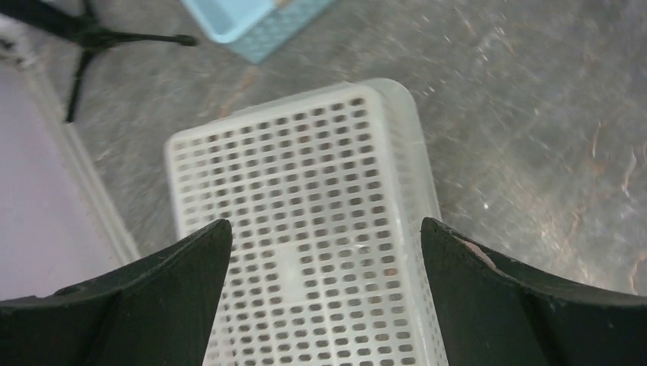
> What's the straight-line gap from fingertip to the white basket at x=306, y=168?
about 0.119 m
